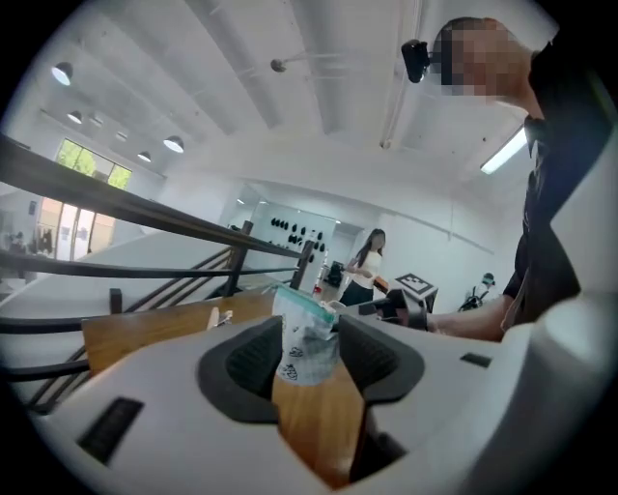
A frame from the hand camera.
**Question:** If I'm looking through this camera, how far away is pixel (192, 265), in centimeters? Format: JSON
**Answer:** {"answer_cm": 189.2}

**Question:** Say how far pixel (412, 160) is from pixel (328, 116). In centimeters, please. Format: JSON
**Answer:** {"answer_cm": 183.7}

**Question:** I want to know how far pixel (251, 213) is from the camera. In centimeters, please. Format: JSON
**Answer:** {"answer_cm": 460.5}

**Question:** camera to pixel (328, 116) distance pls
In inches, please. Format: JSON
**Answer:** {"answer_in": 90.6}

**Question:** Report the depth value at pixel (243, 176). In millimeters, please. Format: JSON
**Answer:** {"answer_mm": 2935}

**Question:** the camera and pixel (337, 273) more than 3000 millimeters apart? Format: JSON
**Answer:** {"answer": true}

